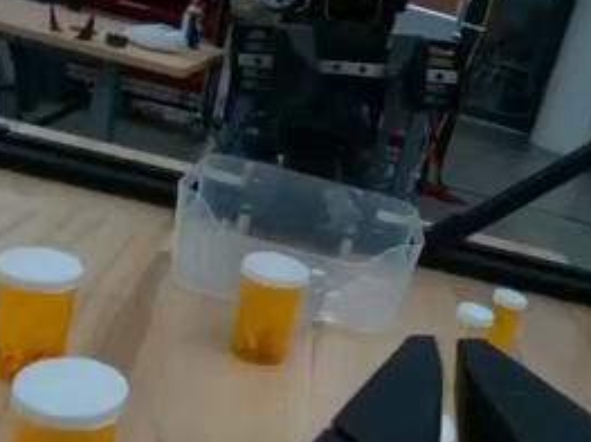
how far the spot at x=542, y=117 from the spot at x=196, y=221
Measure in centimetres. 467.2 centimeters
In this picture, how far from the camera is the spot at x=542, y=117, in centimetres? 483.2 centimeters
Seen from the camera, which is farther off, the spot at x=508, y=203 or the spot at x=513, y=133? the spot at x=513, y=133
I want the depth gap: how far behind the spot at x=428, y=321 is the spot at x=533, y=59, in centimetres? 416.9 centimeters
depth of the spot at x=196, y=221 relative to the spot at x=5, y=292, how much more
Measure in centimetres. 16.6 centimeters
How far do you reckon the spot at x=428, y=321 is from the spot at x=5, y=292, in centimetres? 35.6 centimeters
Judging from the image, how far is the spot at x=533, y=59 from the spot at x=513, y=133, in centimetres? 52.3 centimeters
